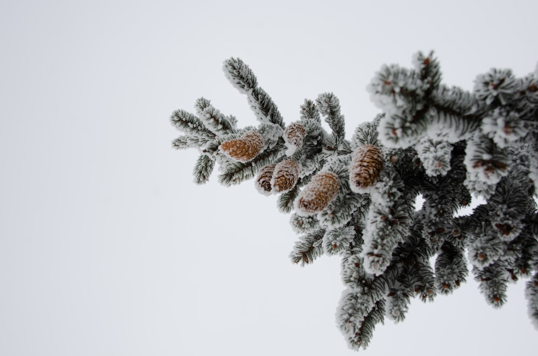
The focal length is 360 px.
the small pine cone seen at 365,167 range from camera:
0.378 meters
sensor-to-pixel 431,114 distance:
0.282 meters
distance camera to pixel 454,265:
0.407 meters
pixel 516,173 depth (from camera):
0.401 meters
pixel 404,267 depth:
0.436 meters
